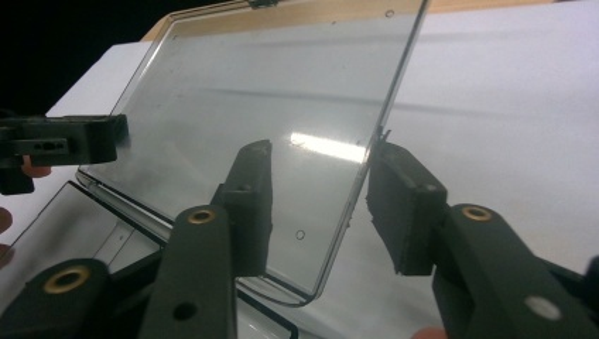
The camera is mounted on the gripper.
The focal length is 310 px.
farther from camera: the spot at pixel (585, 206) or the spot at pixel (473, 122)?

Between the spot at pixel (585, 206) and the spot at pixel (473, 122), the more distant from the lens is the spot at pixel (473, 122).

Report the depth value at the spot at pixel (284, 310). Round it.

Along the camera's viewing axis, the spot at pixel (284, 310) is 5 in out.

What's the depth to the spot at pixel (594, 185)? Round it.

The distance between the lens and the spot at pixel (594, 185) is 4 in.

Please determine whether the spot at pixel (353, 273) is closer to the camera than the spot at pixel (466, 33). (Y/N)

Y

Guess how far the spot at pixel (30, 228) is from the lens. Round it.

The camera's distance to the spot at pixel (30, 228) comes out to 11 in.

